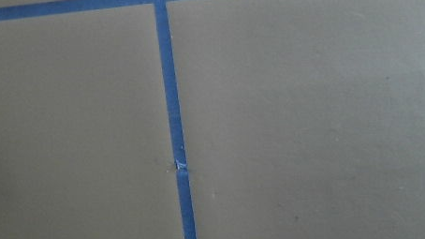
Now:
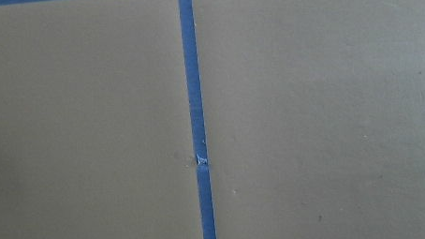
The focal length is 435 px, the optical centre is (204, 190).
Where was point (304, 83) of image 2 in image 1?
[277, 90]
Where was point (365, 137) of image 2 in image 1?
[337, 140]
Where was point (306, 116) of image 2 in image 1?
[280, 121]
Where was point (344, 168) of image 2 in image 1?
[318, 170]
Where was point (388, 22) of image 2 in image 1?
[356, 31]
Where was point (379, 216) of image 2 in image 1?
[353, 216]
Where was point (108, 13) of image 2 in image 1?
[88, 28]
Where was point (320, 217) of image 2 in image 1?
[296, 218]
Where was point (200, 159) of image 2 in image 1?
[180, 165]
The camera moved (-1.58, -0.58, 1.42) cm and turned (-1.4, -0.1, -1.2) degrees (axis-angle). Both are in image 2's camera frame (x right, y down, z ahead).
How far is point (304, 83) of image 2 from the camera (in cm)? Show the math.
In image 1: (277, 90)
Lens distortion: small
With the camera's turn undone = (277, 90) rotated by (1.4, 0.1, 1.2) degrees = (280, 80)
Disparity in x = 280 − 304 = -24 px
Pixels from centre = 280 − 204 = 76 px
Depth = (focal length × move right − pixels from centre × move ahead) ÷ disparity = (435 × (-1.58) − 76 × 1.42) ÷ (-24) = (-687.3 − 107.92) ÷ (-24) = -795.22 ÷ (-24) = 33.1 cm
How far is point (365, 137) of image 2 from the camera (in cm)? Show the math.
In image 1: (337, 140)
Lens distortion: small
With the camera's turn undone = (337, 140) rotated by (1.4, 0.1, 1.2) degrees = (339, 132)
Disparity in x = 339 − 365 = -26 px
Pixels from centre = 339 − 204 = 135 px
Depth = (focal length × move right − pixels from centre × move ahead) ÷ disparity = (435 × (-1.58) − 135 × 1.42) ÷ (-26) = (-687.3 − 191.7) ÷ (-26) = -879 ÷ (-26) = 33.8 cm
